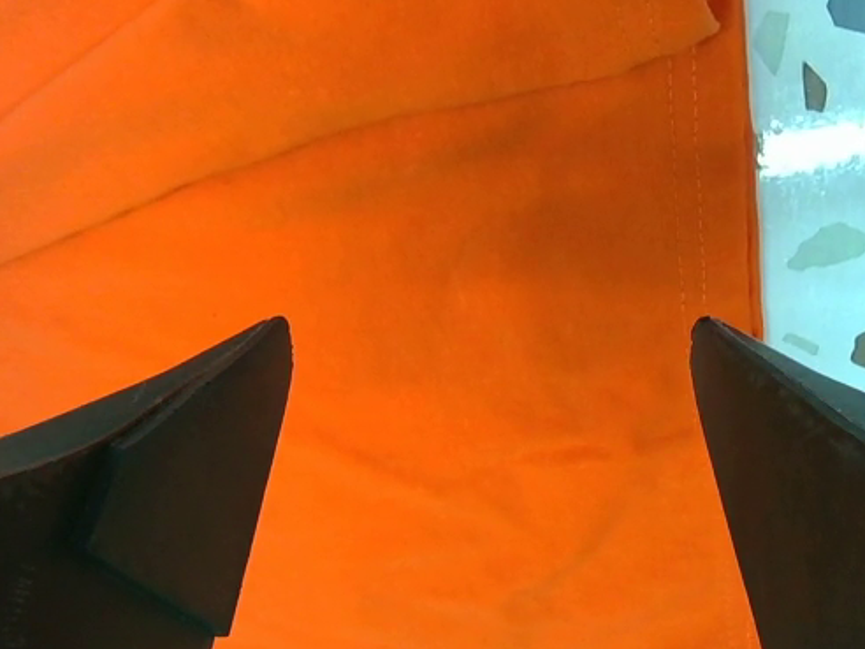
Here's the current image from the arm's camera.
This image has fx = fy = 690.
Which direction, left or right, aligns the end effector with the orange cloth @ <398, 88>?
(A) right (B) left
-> (B)
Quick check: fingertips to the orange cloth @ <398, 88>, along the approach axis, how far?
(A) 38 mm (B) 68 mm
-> (B)
